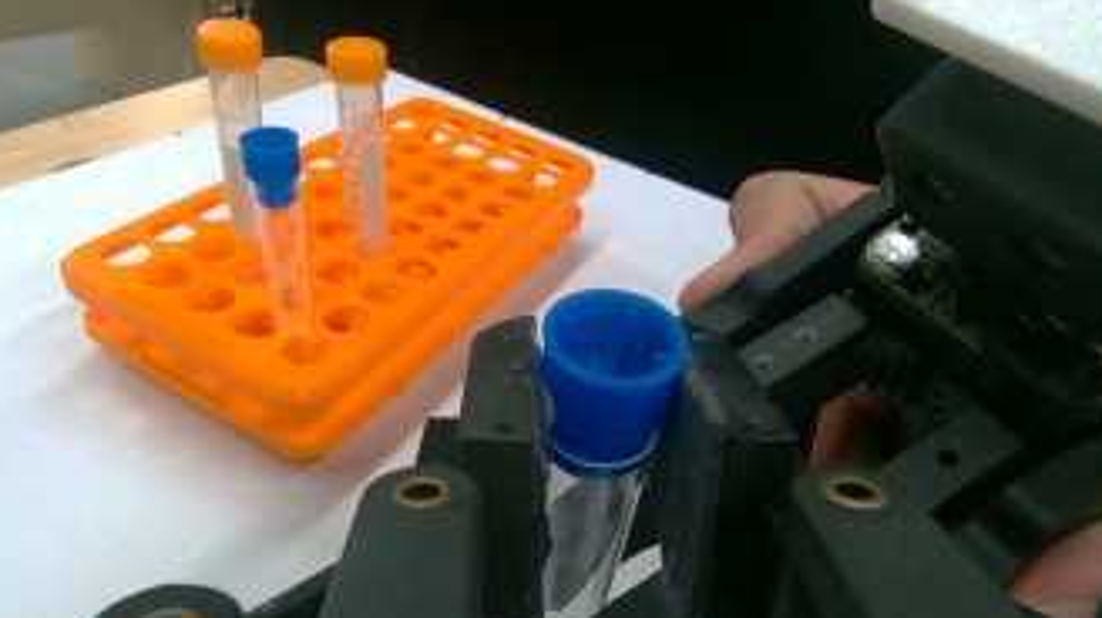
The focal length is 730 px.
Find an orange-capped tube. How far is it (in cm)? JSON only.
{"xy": [357, 58], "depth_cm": 25.2}
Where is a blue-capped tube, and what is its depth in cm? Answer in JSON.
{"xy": [613, 337], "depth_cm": 10.2}
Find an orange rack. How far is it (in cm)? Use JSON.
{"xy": [162, 277], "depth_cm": 28.0}
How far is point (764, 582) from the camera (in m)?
0.081
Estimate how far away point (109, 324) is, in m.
0.287
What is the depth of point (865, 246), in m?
0.146
